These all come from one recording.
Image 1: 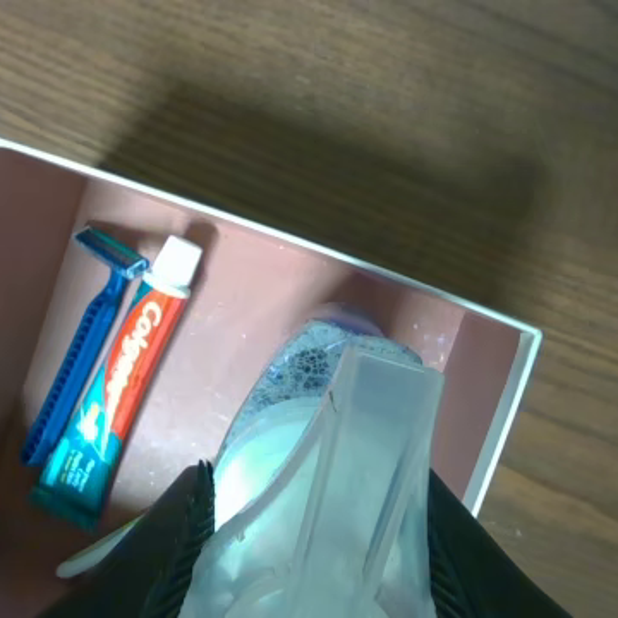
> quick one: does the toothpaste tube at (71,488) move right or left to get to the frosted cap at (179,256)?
Right.
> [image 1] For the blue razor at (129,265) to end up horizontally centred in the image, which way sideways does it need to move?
Right.
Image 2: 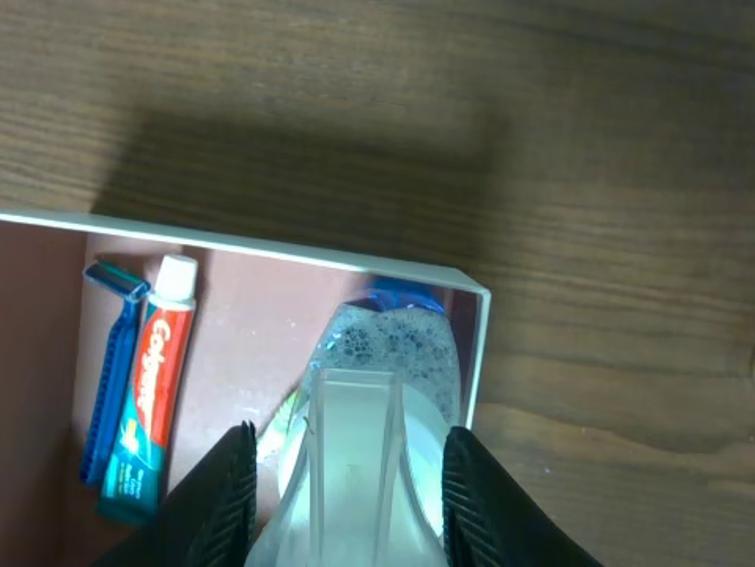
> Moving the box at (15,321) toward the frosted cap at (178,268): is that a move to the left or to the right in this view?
Right.
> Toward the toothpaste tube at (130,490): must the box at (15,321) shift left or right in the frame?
Right.
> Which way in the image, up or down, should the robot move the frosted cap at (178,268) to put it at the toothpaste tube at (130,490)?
Down.
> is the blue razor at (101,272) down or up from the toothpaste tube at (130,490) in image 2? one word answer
Up.
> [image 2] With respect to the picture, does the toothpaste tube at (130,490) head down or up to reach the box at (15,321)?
Up.
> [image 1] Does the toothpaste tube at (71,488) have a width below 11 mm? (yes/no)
No.
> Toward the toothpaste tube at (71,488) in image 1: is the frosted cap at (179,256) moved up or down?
Down.
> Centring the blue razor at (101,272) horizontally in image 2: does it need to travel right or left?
Right.
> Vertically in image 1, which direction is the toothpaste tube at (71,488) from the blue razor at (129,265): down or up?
Down.
